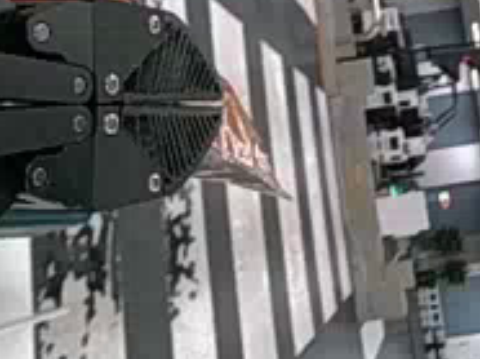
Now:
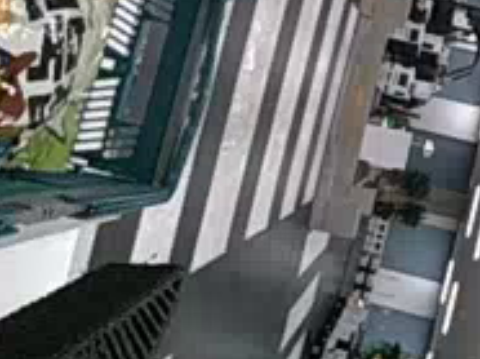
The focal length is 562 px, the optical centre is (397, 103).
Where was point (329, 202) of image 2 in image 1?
[368, 290]
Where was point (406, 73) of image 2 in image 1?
[394, 136]
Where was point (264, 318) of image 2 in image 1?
out of view
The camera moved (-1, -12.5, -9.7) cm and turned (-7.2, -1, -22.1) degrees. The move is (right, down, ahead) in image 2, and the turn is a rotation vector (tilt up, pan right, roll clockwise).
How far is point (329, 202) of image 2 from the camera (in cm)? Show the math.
In image 1: (368, 290)
Lens distortion: small
With the camera's turn undone = (368, 290) rotated by (7.2, 1, 22.1) degrees = (326, 194)
Shift in y = 194 − 202 = -8 px, too small to triangulate
Depth ≈ 677.5 cm
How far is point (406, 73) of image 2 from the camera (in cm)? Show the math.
In image 1: (394, 136)
Lens distortion: small
With the camera's turn undone = (394, 136) rotated by (7.2, 1, 22.1) degrees = (405, 65)
Shift in y = 65 − 73 = -8 px, too small to triangulate
Depth ≈ 931.9 cm
